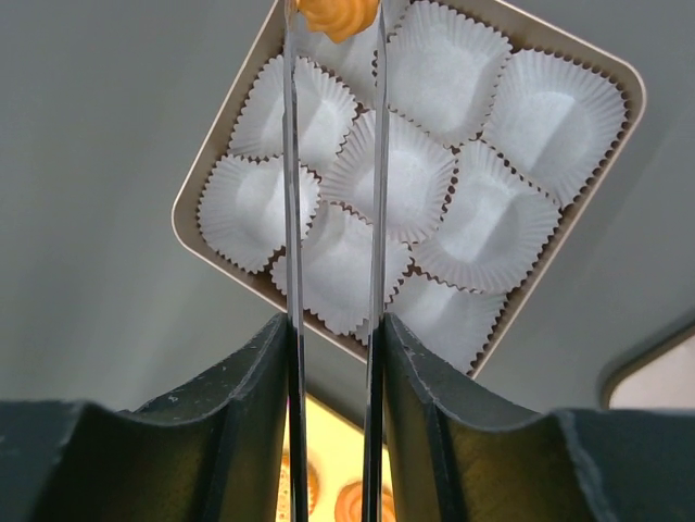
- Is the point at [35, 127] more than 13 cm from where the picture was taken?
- yes
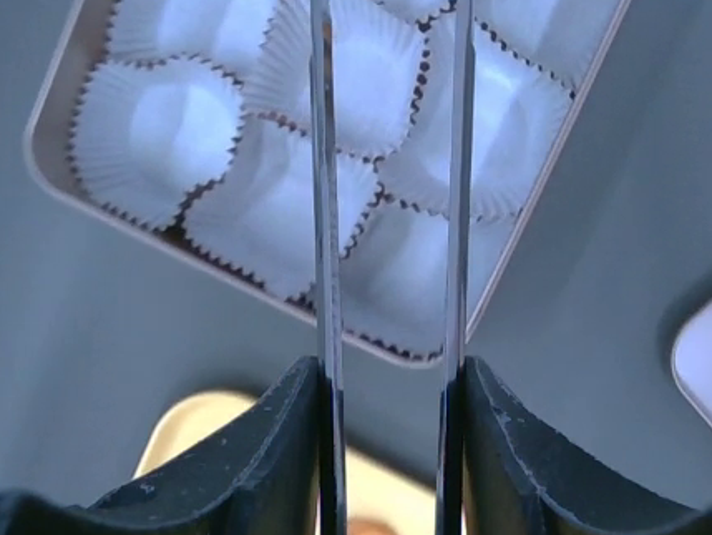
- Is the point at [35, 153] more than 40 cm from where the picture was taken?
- no
